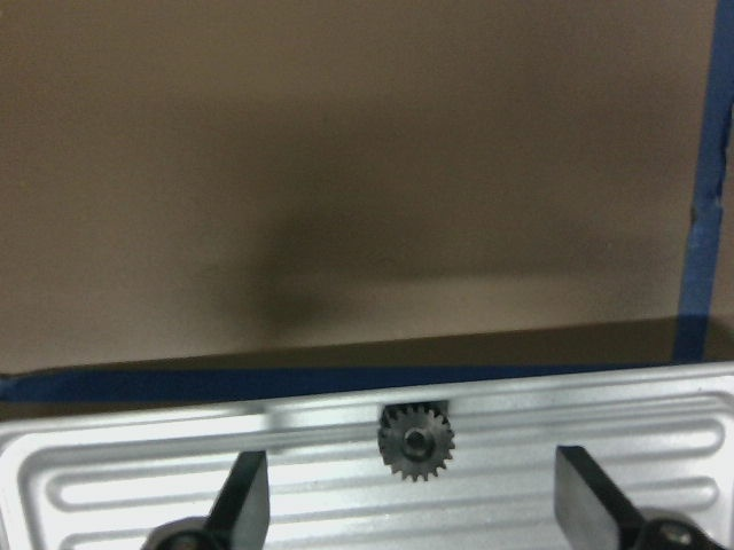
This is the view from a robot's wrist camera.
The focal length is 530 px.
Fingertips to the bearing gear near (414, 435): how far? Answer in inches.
That's about 0.6 inches.

